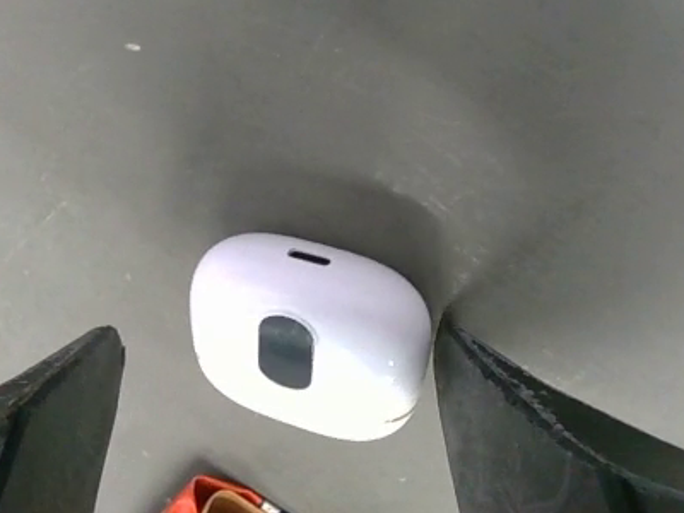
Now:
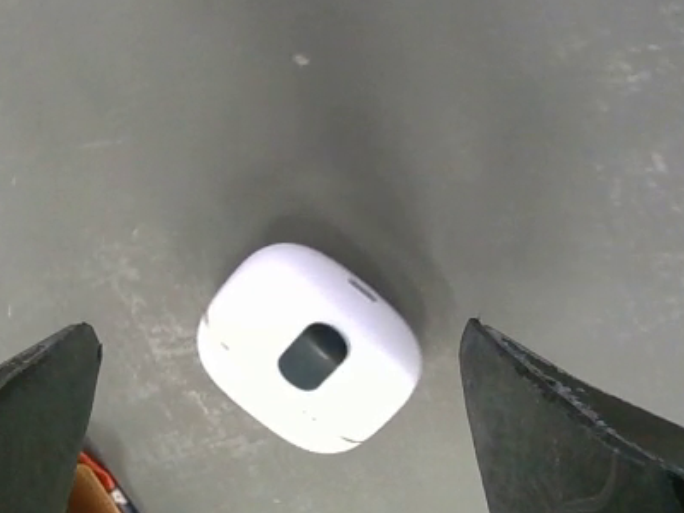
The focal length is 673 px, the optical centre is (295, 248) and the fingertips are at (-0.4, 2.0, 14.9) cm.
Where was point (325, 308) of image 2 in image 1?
[270, 298]
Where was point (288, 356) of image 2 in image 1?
[263, 358]
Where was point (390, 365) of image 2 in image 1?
[376, 334]
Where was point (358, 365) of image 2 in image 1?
[334, 347]
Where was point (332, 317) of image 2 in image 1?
[280, 305]
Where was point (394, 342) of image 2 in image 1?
[369, 306]
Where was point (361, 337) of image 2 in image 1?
[323, 316]
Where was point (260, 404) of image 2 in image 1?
[276, 409]
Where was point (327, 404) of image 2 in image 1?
[333, 395]
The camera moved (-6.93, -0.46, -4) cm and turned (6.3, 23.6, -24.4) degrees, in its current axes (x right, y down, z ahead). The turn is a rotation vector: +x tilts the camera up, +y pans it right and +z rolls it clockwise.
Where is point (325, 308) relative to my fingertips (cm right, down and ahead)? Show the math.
Same point in image 1: (270, 298)
Lens distortion: small
Without the rotation = (270, 298) rotated by (-6.3, -23.6, 24.4) degrees = (-62, 301)
Shift in x = -62 - 325 = -387 px
Pixels from centre = -62 - 295 = -357 px
Depth = (focal length * move right - pixels from centre * move ahead) / shift = (673 * (-6.93) - (-357) * (-4)) / (-387) = (-4663.89 - 1428) / (-387) = -6091.89 / (-387) = 15.7 cm
Right of the camera = (x - centre x) * depth / focal length = (325 - 295) * 15.7 / 673 = 0.7 cm
Down from the camera = (y - centre y) * depth / focal length = (308 - 248) * 15.7 / 673 = 1.4 cm
From the fingertips = (right, down, depth) - fingertips = (0.7, 1.4, 15.7) - (-0.4, 2.0, 14.9) = (1.1, -0.6, 0.8) cm
Between the fingers? maybe
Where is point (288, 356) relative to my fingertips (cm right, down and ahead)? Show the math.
Same point in image 1: (263, 358)
Lens distortion: small
Without the rotation = (263, 358) rotated by (-6.3, -23.6, 24.4) degrees = (-104, 362)
Shift in x = -104 - 288 = -392 px
Pixels from centre = -104 - 295 = -399 px
Depth = (focal length * move right - pixels from centre * move ahead) / shift = (673 * (-6.93) - (-399) * (-4)) / (-392) = (-4663.89 - 1596) / (-392) = -6259.89 / (-392) = 16.0 cm
Right of the camera = (x - centre x) * depth / focal length = (288 - 295) * 16.0 / 673 = -0.2 cm
Down from the camera = (y - centre y) * depth / focal length = (356 - 248) * 16.0 / 673 = 2.6 cm
From the fingertips = (right, down, depth) - fingertips = (-0.2, 2.6, 16.0) - (-0.4, 2.0, 14.9) = (0.2, 0.6, 1.1) cm
Between the fingers? maybe
